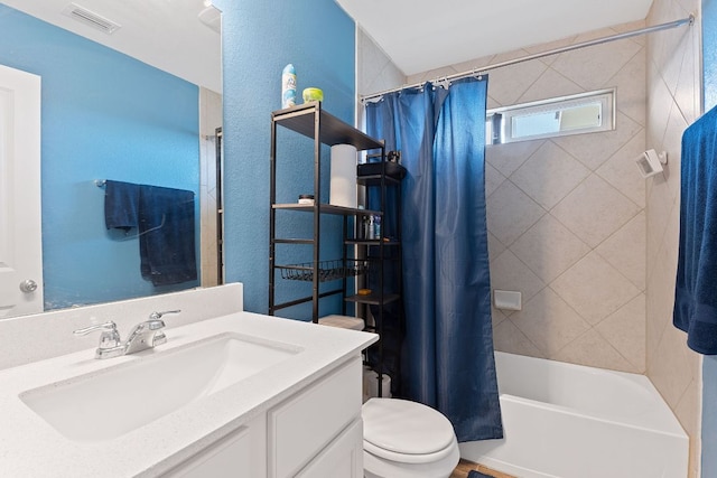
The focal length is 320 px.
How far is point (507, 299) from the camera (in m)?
2.18
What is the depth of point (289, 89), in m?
1.27
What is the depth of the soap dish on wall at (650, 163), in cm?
152.3
